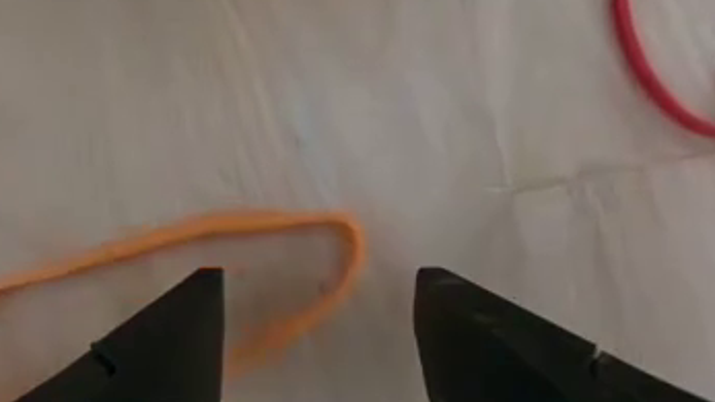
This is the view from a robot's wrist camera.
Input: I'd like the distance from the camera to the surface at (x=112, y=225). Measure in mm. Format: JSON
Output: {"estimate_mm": 110}
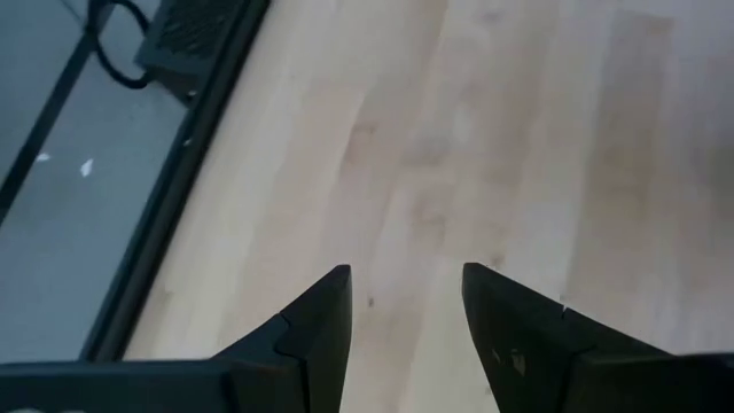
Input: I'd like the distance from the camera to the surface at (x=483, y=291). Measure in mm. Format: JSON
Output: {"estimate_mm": 88}
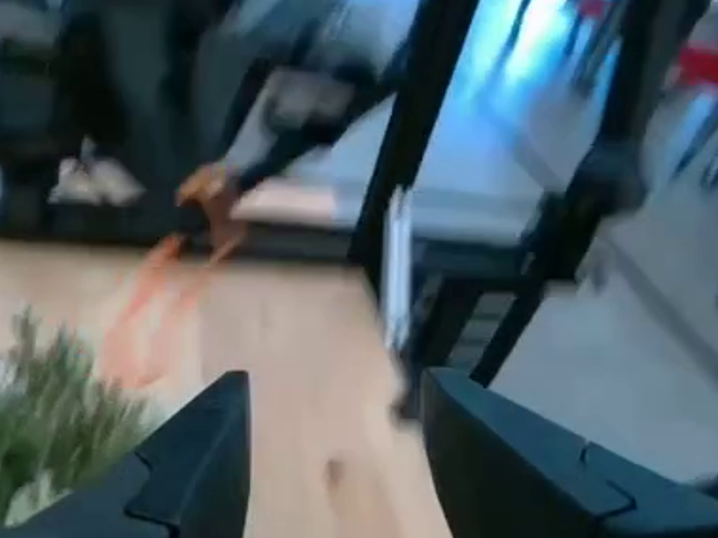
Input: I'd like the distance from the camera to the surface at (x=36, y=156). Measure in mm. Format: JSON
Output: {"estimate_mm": 519}
